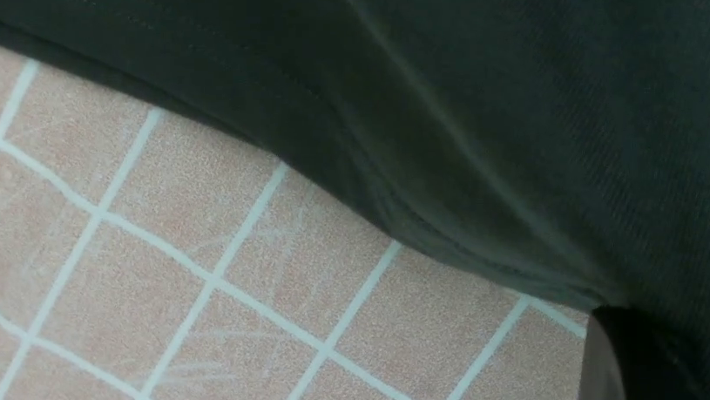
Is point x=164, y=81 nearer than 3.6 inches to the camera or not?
no
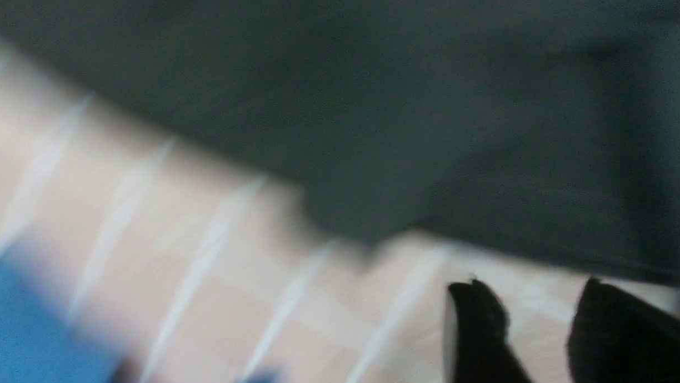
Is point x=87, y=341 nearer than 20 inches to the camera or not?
yes
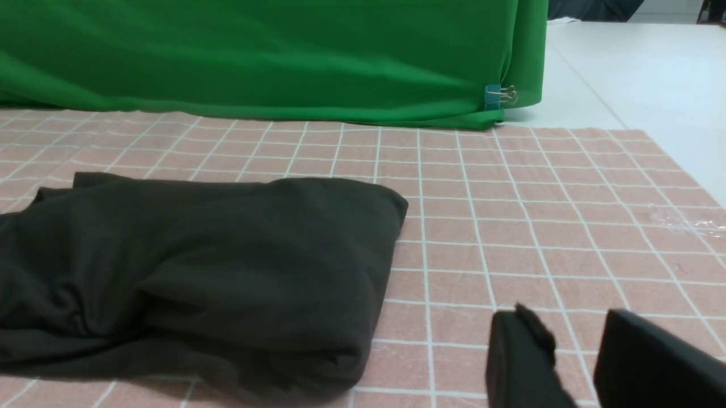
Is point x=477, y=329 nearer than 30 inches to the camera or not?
yes
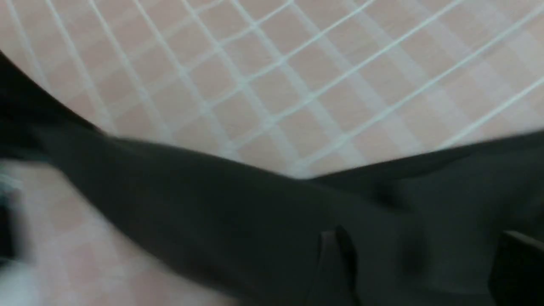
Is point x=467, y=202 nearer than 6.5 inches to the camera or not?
no
